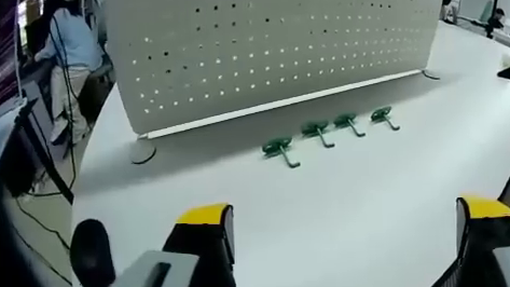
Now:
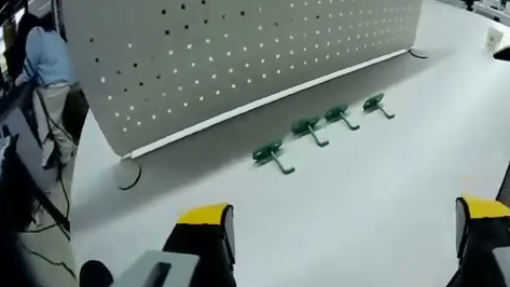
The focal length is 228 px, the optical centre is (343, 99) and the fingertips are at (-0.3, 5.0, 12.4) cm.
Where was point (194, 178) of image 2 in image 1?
[205, 162]
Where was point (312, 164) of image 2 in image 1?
[318, 163]
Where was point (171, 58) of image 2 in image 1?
[199, 53]
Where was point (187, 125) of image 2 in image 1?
[204, 116]
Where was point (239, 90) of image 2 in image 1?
[258, 90]
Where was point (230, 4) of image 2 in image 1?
[256, 11]
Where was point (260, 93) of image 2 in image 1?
[276, 95]
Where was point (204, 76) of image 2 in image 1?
[227, 72]
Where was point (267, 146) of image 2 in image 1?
[277, 141]
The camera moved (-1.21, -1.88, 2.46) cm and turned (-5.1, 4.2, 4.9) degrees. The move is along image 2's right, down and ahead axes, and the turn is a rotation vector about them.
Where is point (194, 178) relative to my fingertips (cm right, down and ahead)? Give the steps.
Match in image 1: (205, 162)
Lens distortion: too large to triangulate
Depth by eye ≈ 22.4 cm
Right of the camera ≈ -18.2 cm
Down from the camera ≈ 9.7 cm
Offset = (right, down, depth) - fingertips = (-18.2, 9.7, 22.4) - (-0.3, 5.0, 12.4) = (-17.9, 4.7, 10.0) cm
Between the fingers? no
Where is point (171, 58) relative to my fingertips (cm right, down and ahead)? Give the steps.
Match in image 1: (199, 53)
Lens distortion: too large to triangulate
Depth by eye ≈ 22.1 cm
Right of the camera ≈ -21.2 cm
Down from the camera ≈ -5.0 cm
Offset = (right, down, depth) - fingertips = (-21.2, -5.0, 22.1) - (-0.3, 5.0, 12.4) = (-20.9, -10.0, 9.7) cm
Between the fingers? no
